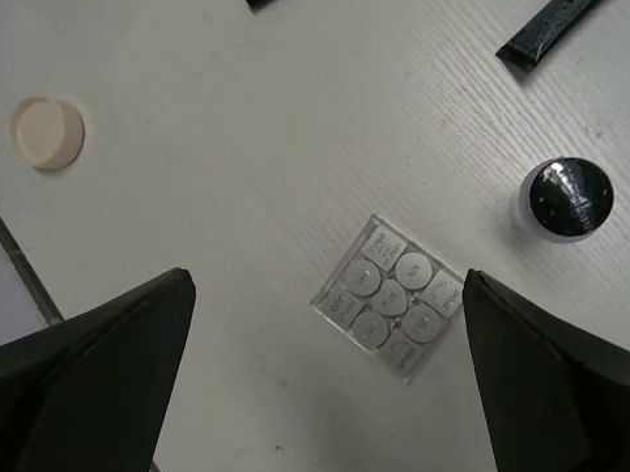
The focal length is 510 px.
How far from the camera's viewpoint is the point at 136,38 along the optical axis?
0.35 metres

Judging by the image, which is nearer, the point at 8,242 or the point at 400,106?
the point at 400,106

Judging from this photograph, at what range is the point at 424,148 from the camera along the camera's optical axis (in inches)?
11.28

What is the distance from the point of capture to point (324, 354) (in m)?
0.30

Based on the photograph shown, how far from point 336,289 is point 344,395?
63 millimetres

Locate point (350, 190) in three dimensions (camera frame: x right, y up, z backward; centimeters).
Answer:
(2.1, 2.7, -30.0)

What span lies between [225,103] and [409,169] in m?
0.12

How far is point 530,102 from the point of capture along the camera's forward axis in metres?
0.27

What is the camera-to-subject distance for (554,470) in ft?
0.28

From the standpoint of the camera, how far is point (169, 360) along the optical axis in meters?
0.14

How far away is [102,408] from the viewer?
0.10 meters

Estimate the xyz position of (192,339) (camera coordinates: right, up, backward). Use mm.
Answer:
(-77, -66, -332)

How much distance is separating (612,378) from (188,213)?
0.29 metres

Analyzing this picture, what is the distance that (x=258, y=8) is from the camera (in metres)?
0.32

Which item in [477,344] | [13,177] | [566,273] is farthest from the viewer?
[13,177]

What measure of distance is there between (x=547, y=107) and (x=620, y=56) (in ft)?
0.15

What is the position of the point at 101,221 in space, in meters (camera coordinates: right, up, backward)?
(-0.144, 0.010, -0.355)

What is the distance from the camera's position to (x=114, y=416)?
4.16 inches

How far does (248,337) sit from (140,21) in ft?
0.73

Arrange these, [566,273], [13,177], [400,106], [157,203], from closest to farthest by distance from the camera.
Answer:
[566,273]
[400,106]
[157,203]
[13,177]

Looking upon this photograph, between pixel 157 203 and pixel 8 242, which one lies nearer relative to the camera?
pixel 157 203

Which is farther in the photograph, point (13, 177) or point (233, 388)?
point (13, 177)

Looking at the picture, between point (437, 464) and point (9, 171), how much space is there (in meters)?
0.35
